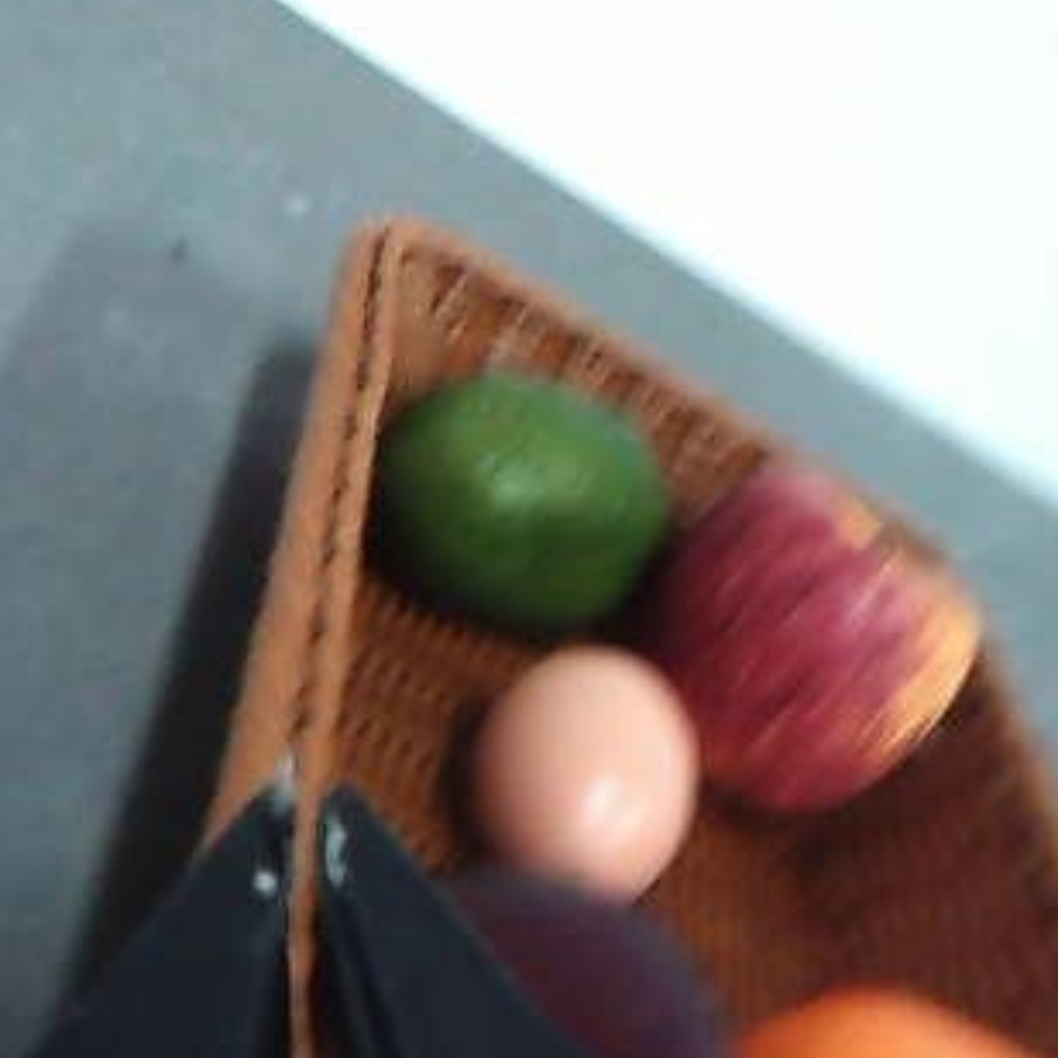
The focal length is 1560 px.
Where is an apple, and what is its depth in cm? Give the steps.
Location: (815, 640)
Endpoints: (675, 552), (912, 750)
Apparent size = sqrt((912 - 675)^2 + (750 - 552)^2) = 309 px
Actual size ≈ 6.9 cm
Depth = focal length * actual size / apparent size = 1560 * 6.9 / 309 = 34.8 cm
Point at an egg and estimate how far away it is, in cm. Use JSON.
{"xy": [585, 771], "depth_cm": 29.4}
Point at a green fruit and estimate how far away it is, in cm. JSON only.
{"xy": [520, 503], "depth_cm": 34.4}
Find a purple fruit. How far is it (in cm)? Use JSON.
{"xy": [620, 1001], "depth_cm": 21.1}
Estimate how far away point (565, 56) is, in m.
0.712
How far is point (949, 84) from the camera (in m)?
0.698
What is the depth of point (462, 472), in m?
0.343
